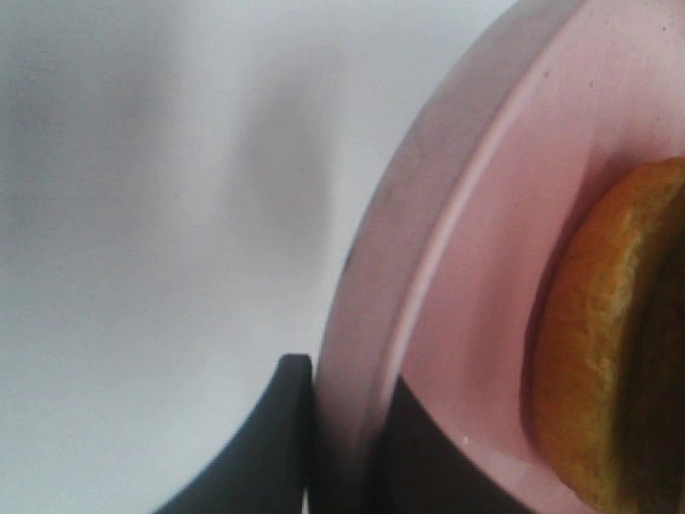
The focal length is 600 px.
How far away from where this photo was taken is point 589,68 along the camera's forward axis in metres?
0.132

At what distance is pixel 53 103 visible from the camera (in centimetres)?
17.2

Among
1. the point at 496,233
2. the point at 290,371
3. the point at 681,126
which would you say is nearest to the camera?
the point at 290,371

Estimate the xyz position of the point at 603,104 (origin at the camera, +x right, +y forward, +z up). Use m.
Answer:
(0.060, 0.142, 0.035)

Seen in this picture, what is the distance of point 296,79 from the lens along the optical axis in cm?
22.7

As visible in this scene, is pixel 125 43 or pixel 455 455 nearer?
pixel 455 455

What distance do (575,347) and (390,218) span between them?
0.078 metres

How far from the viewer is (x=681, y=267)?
0.146 metres

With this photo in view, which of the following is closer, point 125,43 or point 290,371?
point 290,371

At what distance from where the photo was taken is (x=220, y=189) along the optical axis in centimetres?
21.2

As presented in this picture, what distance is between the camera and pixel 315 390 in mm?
97

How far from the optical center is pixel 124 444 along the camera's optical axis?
0.202m

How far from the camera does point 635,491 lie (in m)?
0.144

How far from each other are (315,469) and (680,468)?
89 mm

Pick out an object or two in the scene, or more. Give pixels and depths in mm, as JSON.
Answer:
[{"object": "burger", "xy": [624, 349], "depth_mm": 142}, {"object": "pink plate", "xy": [475, 287], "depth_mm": 136}]

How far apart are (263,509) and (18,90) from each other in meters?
0.146

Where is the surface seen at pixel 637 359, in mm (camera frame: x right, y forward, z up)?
(68, 144, -24)

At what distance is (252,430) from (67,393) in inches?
4.88
